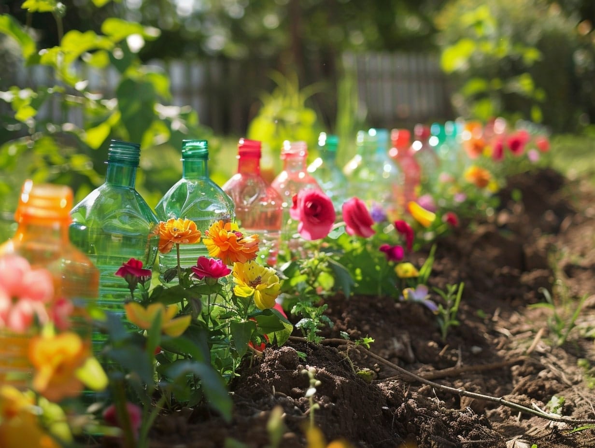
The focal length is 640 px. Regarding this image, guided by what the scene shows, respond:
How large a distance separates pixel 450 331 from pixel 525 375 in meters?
0.29

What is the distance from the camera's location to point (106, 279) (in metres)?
1.39

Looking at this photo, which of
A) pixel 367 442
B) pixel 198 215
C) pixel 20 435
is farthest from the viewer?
pixel 198 215

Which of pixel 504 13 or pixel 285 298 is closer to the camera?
pixel 285 298

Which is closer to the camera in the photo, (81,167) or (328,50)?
(81,167)

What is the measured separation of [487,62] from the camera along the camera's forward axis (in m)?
7.66

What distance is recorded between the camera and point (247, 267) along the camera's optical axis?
55.8 inches

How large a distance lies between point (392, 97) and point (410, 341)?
39.6ft

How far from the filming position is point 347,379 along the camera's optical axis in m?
1.44

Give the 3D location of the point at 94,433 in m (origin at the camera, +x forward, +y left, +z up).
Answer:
(1.13, 0.35, -0.37)

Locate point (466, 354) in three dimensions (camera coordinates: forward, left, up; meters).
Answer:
(2.08, -0.55, -0.42)

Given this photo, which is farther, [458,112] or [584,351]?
[458,112]

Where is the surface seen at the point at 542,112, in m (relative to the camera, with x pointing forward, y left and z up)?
(7.87, -2.99, 1.37)

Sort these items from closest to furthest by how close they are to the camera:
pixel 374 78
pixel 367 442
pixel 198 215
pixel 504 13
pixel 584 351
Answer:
1. pixel 367 442
2. pixel 198 215
3. pixel 584 351
4. pixel 504 13
5. pixel 374 78

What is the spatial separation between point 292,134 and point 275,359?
129 inches

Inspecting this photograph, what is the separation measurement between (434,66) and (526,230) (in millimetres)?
10928

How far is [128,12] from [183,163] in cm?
401

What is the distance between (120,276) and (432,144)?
124 inches

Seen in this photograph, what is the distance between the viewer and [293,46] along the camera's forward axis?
12.0m

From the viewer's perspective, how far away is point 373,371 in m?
1.67

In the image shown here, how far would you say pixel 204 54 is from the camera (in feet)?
51.6

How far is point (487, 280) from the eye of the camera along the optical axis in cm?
283

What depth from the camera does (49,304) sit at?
1007mm
